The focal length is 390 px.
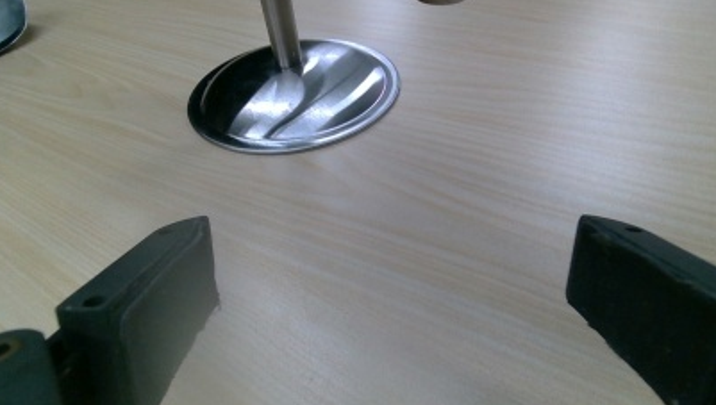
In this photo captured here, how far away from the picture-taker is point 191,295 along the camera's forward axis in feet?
0.25

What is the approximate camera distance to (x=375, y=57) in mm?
288

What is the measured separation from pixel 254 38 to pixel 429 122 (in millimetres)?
196

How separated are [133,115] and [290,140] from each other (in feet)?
0.41

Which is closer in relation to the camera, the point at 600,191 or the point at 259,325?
the point at 259,325

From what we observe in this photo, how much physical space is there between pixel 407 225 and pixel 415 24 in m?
0.23

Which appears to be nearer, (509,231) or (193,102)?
(509,231)

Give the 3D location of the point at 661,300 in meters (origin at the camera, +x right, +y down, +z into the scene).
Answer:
(0.055, 0.018, 0.070)

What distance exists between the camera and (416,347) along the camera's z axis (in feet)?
0.47

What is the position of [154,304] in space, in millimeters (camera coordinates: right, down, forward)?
(-34, 17, 65)

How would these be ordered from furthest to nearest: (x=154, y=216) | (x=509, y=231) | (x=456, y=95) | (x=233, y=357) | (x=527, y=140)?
(x=456, y=95)
(x=527, y=140)
(x=154, y=216)
(x=509, y=231)
(x=233, y=357)

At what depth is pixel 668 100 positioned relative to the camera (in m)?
0.23

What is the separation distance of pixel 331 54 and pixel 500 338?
235 millimetres

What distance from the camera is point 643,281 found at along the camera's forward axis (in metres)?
0.07

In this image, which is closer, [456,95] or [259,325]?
[259,325]

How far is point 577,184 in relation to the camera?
193 mm

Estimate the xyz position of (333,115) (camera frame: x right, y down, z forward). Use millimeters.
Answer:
(-16, -54, 242)

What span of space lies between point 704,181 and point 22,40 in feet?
1.83

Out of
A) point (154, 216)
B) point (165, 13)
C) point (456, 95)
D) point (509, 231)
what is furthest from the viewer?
point (165, 13)

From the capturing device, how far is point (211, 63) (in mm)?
314

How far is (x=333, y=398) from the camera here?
133 millimetres

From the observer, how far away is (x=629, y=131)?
0.714 ft

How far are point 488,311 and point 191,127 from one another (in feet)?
0.69
